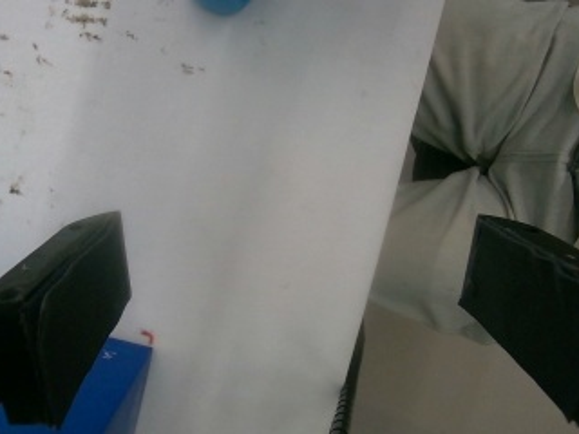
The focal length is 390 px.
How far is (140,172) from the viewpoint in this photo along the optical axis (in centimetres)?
26.3

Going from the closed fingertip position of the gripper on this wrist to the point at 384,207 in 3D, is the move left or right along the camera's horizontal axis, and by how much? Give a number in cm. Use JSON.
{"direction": "right", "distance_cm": 6.6}

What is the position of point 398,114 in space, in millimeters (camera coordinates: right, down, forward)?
(77, -72, 284)

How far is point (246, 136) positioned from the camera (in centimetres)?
27.1

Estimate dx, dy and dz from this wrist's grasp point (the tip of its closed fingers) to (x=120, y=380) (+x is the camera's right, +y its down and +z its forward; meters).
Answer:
(-0.100, 0.089, 0.110)

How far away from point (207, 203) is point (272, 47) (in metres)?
0.12

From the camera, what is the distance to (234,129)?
26.9 cm

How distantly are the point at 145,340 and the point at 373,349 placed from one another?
0.80m

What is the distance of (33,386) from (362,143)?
0.25 meters

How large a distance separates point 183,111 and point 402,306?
1.046ft

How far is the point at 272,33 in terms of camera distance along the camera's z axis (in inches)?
10.63

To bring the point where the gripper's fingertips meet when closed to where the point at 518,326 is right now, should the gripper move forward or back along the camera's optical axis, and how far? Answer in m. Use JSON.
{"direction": "back", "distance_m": 0.030}

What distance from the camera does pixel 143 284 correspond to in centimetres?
26.6

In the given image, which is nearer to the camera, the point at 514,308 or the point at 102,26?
the point at 514,308

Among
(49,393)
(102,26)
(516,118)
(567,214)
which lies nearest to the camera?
(49,393)

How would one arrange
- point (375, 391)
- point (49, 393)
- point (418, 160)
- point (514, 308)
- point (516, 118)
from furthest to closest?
point (375, 391) → point (418, 160) → point (516, 118) → point (514, 308) → point (49, 393)

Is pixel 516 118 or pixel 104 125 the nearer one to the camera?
pixel 104 125

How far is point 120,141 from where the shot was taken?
0.26 meters

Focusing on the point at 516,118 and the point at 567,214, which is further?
the point at 516,118

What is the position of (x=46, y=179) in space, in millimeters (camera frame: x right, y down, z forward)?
(-166, -25, 255)

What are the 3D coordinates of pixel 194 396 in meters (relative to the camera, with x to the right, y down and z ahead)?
(-0.068, 0.128, 0.274)

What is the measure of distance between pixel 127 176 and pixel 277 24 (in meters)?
0.15

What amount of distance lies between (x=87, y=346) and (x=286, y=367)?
0.735 feet

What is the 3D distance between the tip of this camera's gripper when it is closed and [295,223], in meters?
0.16

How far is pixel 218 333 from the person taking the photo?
10.79 inches

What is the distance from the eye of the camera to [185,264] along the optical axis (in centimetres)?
26.9

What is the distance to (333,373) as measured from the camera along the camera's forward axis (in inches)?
11.23
